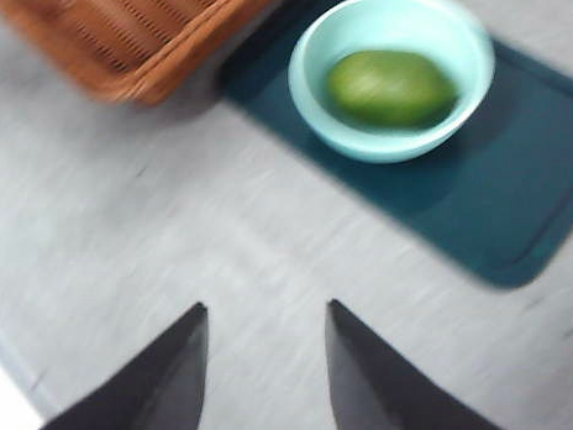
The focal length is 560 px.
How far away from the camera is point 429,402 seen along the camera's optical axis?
0.270 ft

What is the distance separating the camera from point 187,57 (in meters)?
0.408

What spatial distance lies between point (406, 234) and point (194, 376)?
0.282 meters

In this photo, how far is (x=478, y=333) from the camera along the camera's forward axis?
1.122 feet

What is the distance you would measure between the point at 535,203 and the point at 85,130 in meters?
0.330

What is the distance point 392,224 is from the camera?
14.71 inches

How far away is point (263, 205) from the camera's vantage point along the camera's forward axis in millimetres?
390

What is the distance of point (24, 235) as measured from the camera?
0.405 m

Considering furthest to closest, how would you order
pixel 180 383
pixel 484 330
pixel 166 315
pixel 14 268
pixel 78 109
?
pixel 78 109
pixel 14 268
pixel 166 315
pixel 484 330
pixel 180 383

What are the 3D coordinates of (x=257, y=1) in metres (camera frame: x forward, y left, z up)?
(0.420, 0.022, 0.164)

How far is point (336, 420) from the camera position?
112mm

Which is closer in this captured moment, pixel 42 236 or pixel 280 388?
pixel 280 388

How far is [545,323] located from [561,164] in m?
0.104

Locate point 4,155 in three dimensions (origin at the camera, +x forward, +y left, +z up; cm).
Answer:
(43.4, 22.4, 4.8)

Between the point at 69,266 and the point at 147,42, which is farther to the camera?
the point at 147,42

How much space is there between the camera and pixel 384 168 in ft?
1.265

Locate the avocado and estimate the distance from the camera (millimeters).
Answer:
(390, 88), 350 millimeters

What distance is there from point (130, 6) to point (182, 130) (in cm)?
13.2
